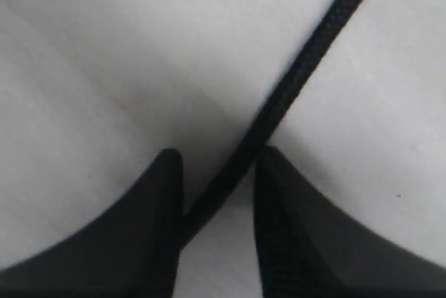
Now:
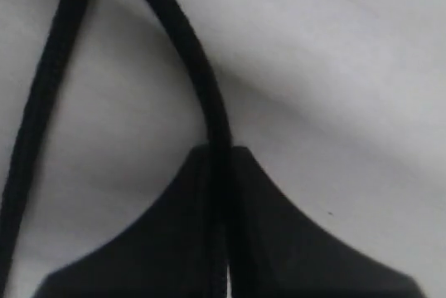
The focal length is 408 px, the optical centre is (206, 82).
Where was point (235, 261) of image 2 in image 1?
on the gripper
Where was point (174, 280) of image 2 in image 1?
on the gripper
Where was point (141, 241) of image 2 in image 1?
on the gripper
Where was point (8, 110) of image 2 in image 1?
out of view
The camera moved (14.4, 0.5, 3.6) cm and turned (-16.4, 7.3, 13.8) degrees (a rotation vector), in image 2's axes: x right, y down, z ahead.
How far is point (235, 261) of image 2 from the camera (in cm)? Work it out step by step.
In image 1: it moves with the camera, so can't triangulate
Estimated depth ≈ 9.5 cm
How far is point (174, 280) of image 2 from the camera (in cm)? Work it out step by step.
In image 1: it moves with the camera, so can't triangulate
Estimated depth ≈ 5.3 cm
